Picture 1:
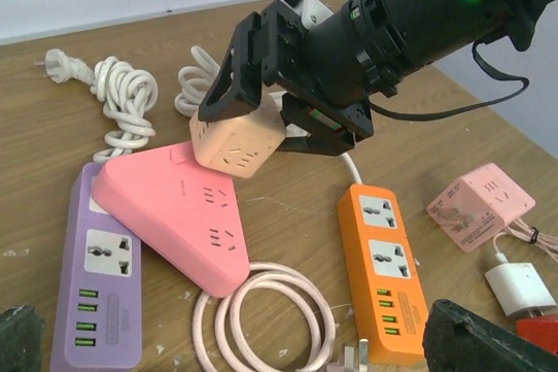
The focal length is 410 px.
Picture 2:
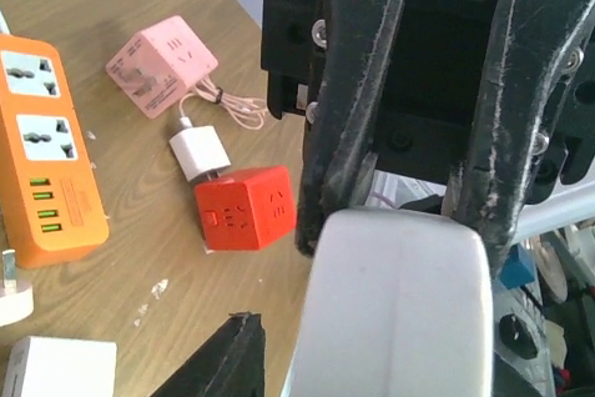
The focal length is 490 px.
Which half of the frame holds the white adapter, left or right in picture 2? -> Left
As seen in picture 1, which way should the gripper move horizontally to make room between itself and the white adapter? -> Left
